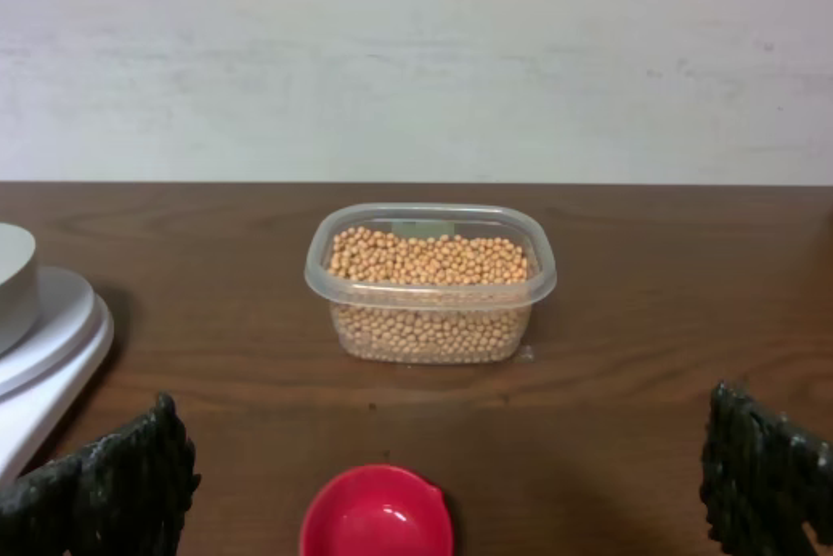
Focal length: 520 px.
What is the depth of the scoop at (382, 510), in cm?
22.6
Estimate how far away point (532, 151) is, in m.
0.596
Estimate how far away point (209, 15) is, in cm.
50.0
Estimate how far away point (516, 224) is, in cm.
38.4
